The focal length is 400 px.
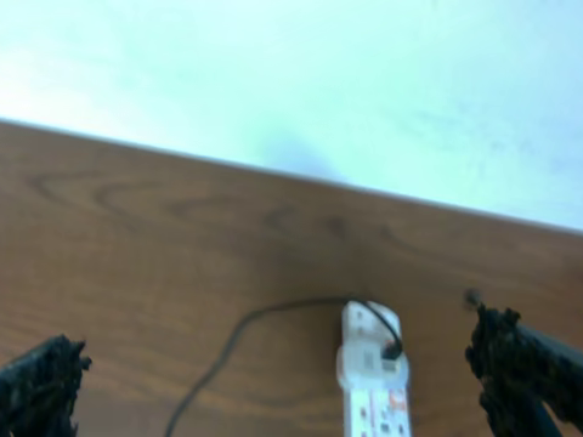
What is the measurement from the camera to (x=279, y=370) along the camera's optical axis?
1.456 ft

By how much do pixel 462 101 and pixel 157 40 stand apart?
1.232 feet

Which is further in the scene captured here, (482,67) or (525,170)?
(525,170)

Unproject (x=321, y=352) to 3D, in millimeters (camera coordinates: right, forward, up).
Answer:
(34, 466, -157)

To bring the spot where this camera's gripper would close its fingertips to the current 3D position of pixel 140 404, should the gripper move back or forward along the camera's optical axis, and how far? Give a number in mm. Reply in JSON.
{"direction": "forward", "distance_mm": 298}

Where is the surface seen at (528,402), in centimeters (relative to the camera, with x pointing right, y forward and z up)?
(3.8, 6.6, -3.0)

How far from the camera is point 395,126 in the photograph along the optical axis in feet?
1.758

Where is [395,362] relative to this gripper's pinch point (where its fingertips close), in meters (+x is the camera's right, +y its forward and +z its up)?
(0.115, 0.323, -0.115)

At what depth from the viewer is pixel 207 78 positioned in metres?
0.490

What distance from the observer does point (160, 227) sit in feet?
1.705

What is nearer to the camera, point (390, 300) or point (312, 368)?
point (312, 368)

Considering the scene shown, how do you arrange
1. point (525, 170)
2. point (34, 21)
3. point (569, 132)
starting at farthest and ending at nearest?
point (525, 170)
point (569, 132)
point (34, 21)

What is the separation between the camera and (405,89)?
1.606ft

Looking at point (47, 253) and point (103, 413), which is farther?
point (47, 253)

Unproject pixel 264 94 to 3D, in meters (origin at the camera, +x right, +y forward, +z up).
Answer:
(-0.036, 0.505, 0.160)

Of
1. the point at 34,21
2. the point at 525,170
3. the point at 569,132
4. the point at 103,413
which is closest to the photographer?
the point at 103,413

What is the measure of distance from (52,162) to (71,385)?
560 millimetres

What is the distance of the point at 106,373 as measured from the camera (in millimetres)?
403

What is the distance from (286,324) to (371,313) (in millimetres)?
102

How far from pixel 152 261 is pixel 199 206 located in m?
0.106

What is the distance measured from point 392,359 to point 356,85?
1.044 feet

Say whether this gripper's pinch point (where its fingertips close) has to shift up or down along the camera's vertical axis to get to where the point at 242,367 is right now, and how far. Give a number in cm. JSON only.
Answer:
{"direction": "down", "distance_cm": 13.2}

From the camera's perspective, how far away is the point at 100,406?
384 millimetres

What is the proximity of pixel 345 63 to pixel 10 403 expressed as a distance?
0.470 m

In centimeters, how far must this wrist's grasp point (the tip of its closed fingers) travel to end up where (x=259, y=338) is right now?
38.2

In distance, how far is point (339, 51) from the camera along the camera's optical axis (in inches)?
17.91

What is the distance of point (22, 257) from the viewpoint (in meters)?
0.454
